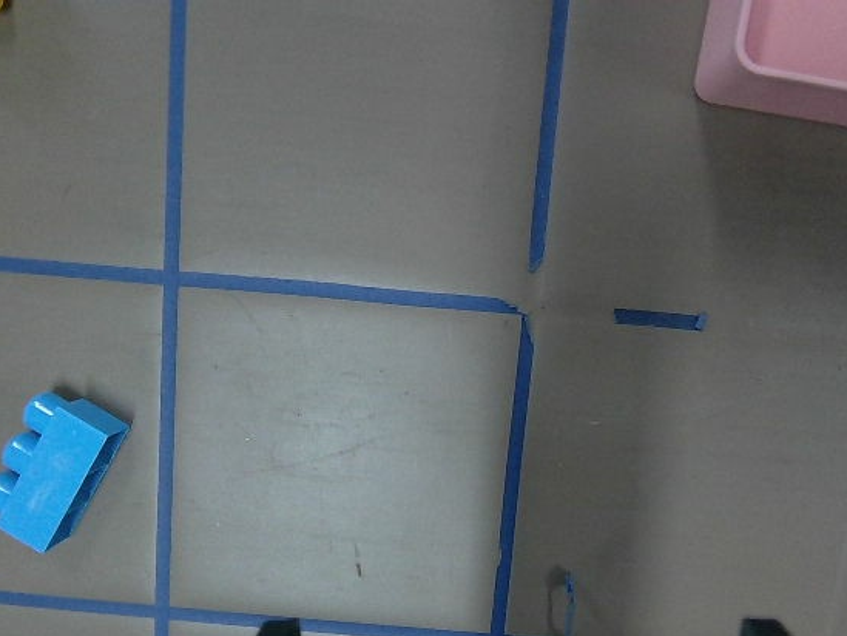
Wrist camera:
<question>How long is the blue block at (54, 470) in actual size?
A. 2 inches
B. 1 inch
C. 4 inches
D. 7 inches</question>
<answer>C</answer>
